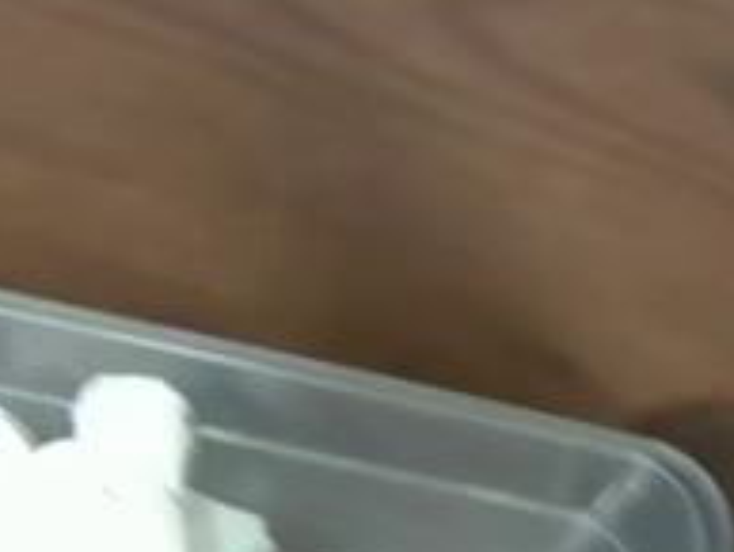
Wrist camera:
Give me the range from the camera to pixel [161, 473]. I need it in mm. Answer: Roughly 288 millimeters from the viewpoint.
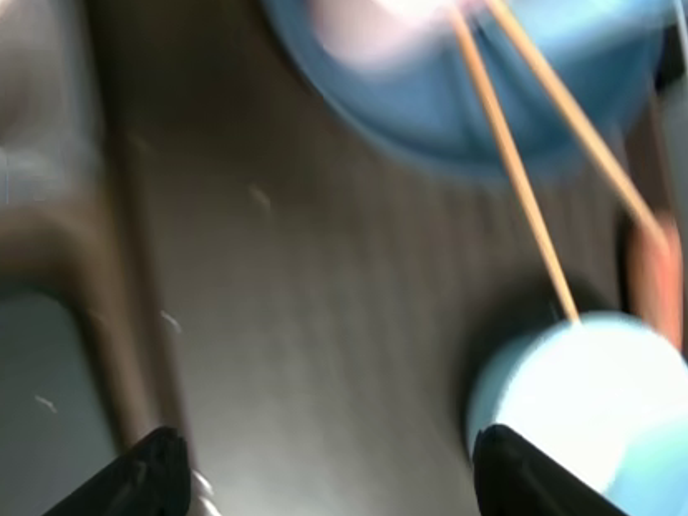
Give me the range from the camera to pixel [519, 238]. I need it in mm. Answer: Roughly 299 millimeters from the viewpoint.
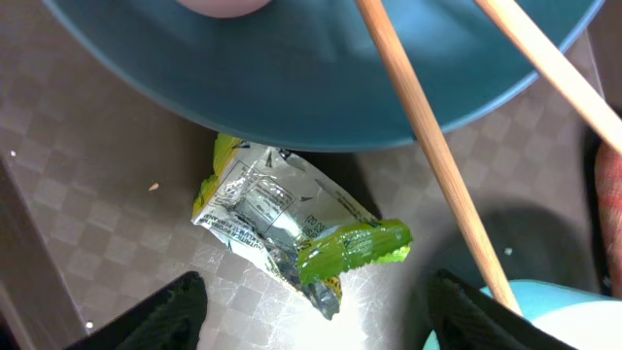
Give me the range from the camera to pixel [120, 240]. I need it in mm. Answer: Roughly 144 millimeters from the viewpoint.
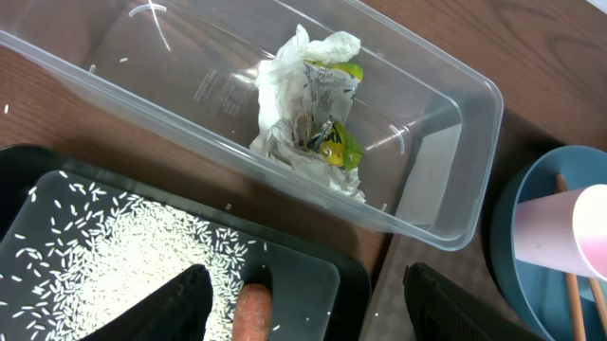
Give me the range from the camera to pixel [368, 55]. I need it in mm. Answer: Roughly 246 millimeters from the viewpoint.
